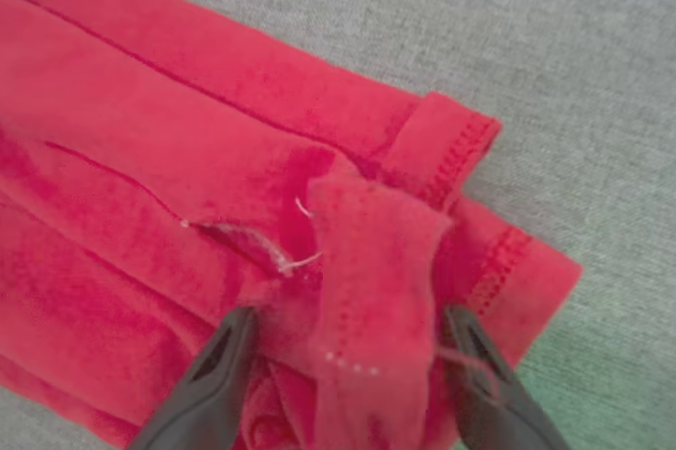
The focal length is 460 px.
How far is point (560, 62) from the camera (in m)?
0.12
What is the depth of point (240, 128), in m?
0.11
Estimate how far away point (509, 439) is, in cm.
7.1
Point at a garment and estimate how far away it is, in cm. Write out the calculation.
Location: (74, 169)
Endpoints: (36, 401), (201, 8)
Size in the image = √((201 − 36)² + (401 − 8)²) = 426 px
Physical size ≈ 11.8 cm
Depth = focal length × physical size / size in the image = 460 × 11.8 / 426 = 12.7 cm
